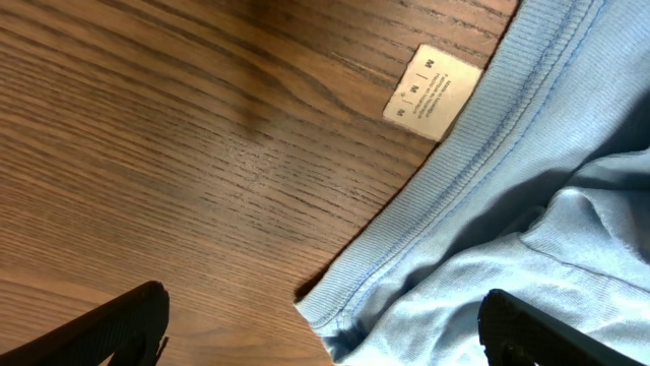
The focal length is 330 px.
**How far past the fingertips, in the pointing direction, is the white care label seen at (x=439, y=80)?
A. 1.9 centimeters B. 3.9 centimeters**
B

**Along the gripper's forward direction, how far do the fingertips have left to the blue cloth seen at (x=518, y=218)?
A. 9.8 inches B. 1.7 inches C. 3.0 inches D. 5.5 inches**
B

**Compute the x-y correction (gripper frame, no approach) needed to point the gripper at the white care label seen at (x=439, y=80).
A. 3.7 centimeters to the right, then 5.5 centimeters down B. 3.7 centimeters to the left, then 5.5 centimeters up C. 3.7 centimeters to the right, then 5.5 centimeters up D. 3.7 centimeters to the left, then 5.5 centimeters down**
C

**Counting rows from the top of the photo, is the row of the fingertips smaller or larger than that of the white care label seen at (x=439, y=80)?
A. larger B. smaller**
A

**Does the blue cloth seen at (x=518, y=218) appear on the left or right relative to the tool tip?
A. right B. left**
A

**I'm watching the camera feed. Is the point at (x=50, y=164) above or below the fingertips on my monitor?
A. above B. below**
A

